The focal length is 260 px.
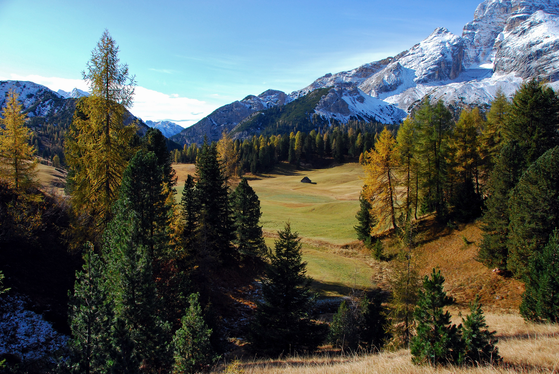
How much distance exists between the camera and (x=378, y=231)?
118ft

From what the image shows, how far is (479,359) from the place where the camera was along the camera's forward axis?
7363 millimetres

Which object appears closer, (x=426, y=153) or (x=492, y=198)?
(x=492, y=198)

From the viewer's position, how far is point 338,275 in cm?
2789

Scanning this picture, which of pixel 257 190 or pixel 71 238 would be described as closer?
pixel 71 238

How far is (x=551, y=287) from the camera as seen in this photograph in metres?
13.6

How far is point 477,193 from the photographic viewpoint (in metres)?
30.2

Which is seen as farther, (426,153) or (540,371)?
(426,153)

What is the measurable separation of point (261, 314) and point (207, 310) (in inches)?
125

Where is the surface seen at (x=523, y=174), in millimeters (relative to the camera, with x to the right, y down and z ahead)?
(18388, -955, 19984)

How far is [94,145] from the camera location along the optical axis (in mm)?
15250

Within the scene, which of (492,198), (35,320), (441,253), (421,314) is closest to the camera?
(421,314)

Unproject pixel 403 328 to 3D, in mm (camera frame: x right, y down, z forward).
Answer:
(6966, 7929, 14867)

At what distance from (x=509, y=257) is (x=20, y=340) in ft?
103

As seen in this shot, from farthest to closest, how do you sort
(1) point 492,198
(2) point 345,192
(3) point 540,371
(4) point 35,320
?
(2) point 345,192, (1) point 492,198, (4) point 35,320, (3) point 540,371

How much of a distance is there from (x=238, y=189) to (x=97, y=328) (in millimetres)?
19518

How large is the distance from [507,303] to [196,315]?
22.9m

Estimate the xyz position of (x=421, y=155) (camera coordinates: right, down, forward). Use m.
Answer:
(15.95, -3.56, 29.72)

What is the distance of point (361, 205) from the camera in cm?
3331

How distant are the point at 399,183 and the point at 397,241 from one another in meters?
11.8

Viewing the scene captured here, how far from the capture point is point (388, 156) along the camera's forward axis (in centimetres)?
3125

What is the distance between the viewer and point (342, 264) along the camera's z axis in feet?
101

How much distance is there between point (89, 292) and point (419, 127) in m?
32.2
